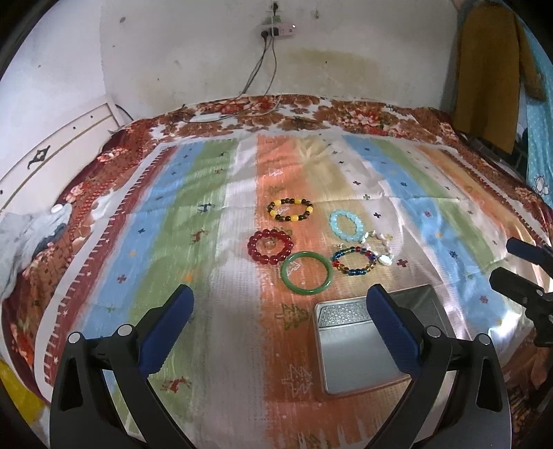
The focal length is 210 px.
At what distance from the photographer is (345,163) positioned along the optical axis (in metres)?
0.543

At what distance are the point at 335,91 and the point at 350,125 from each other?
320 mm

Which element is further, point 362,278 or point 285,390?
point 362,278

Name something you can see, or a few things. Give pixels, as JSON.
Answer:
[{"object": "bracelets", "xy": [288, 251]}, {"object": "multicolour bracelet", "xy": [355, 261]}, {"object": "red bead bracelet", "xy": [270, 246]}, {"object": "green bangle", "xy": [307, 273]}]

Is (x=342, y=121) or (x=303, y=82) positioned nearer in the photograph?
(x=342, y=121)

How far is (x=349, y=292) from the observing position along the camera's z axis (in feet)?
0.887

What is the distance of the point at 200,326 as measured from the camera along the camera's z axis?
0.224 m

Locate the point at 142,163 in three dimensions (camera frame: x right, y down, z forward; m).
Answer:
(-0.464, -0.218, 0.586)

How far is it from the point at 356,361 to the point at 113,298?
349 mm

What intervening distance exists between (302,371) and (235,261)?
181mm

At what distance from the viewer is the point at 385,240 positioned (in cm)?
33.9

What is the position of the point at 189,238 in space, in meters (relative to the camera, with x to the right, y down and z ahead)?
(-0.157, 0.018, 0.342)

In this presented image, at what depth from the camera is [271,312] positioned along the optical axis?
247 mm

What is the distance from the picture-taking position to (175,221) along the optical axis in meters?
0.373

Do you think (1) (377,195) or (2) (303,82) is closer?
(1) (377,195)

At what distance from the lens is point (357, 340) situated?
0.701 feet

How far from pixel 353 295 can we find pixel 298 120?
768mm

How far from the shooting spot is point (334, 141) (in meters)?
0.667
